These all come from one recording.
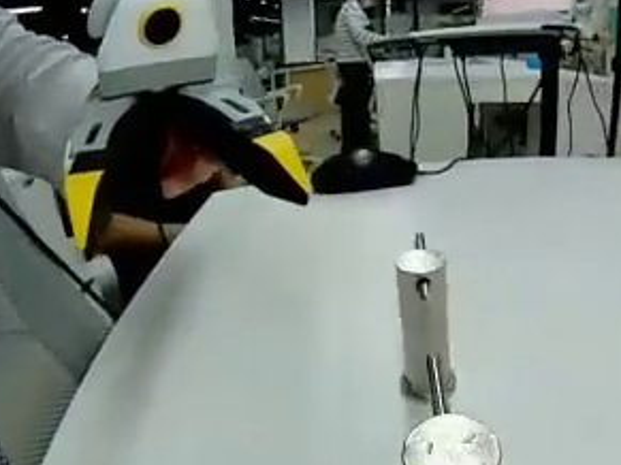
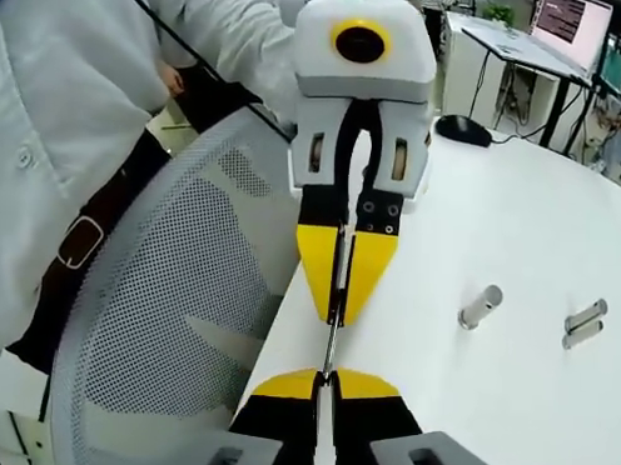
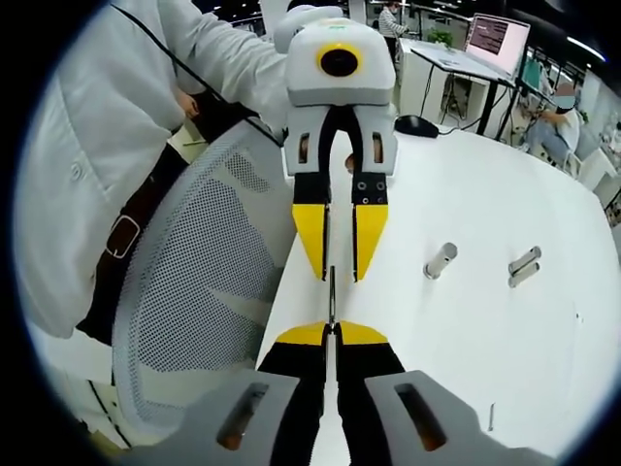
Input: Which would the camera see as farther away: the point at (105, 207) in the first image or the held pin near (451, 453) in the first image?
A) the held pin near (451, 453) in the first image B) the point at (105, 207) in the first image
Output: B
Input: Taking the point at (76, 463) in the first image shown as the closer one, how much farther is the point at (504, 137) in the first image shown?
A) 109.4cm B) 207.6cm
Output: B
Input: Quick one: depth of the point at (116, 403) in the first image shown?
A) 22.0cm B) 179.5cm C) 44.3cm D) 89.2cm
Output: A
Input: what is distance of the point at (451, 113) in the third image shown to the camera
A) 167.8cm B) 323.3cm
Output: A
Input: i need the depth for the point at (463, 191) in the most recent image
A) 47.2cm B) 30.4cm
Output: B
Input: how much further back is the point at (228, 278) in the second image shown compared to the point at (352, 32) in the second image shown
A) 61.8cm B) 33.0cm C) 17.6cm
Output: C
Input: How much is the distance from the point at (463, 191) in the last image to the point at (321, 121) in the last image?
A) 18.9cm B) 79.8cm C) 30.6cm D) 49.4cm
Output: C
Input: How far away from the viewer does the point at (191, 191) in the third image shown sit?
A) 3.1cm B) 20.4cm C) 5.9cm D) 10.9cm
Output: B
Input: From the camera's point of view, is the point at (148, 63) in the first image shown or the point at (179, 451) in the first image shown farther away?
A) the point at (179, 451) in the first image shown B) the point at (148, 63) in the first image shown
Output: B
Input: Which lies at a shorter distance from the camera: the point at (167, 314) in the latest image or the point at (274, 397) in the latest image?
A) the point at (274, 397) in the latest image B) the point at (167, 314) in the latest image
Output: A
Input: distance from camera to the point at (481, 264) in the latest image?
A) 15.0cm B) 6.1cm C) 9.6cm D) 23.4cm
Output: D
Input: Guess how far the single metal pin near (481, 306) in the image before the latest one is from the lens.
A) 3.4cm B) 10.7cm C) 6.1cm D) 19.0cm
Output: D
